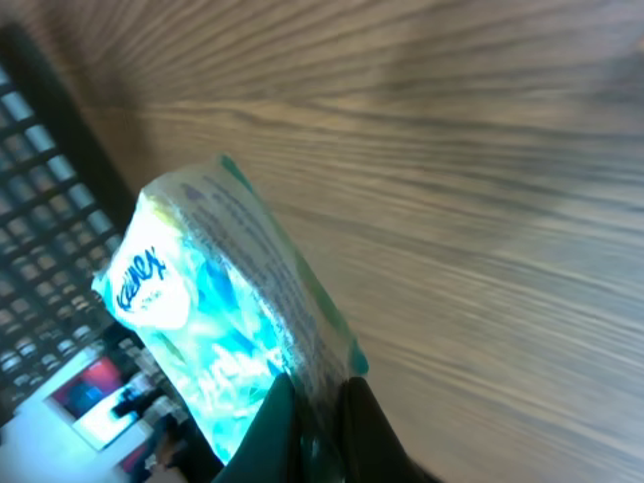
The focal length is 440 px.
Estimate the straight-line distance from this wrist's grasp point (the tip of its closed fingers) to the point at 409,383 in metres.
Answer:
0.239

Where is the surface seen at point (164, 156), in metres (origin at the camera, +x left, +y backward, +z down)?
(0.141, -0.394, -0.077)

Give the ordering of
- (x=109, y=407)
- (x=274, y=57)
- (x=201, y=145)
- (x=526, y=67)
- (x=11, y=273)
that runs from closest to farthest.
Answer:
(x=526, y=67)
(x=274, y=57)
(x=201, y=145)
(x=11, y=273)
(x=109, y=407)

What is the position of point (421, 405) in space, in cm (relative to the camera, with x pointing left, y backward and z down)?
(-7.5, -32.3, 12.3)

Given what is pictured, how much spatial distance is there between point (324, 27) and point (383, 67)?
32 mm

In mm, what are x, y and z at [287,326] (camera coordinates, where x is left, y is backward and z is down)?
(7, -89, 17)

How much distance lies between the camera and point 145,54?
0.998 ft

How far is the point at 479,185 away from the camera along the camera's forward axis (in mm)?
170

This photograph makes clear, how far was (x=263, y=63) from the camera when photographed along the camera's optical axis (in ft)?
0.723

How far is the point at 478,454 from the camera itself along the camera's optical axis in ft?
0.997

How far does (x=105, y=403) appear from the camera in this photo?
105.45 inches

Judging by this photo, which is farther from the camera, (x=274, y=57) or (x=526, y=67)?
(x=274, y=57)

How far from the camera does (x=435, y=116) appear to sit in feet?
0.546

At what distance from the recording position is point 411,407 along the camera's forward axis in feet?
1.105

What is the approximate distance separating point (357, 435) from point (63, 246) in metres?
0.527

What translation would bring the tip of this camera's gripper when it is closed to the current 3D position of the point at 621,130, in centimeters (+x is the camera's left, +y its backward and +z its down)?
(-8.5, -2.8, -6.7)

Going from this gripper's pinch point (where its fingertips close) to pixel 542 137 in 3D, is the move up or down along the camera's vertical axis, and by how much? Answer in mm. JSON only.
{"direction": "up", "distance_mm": 69}

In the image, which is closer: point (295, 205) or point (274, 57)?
point (274, 57)

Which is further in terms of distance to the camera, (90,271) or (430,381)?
(90,271)

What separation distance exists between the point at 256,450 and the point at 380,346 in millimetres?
258

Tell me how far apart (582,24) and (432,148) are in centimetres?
6.9

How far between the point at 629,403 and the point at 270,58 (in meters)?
0.226

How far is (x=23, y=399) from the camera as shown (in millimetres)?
483

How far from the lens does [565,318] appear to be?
0.586ft

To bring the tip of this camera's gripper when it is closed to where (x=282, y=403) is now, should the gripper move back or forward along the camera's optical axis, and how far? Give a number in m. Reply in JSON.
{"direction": "back", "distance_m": 0.017}

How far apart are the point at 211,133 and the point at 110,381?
2825 millimetres

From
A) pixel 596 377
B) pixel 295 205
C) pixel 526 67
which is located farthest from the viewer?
pixel 295 205
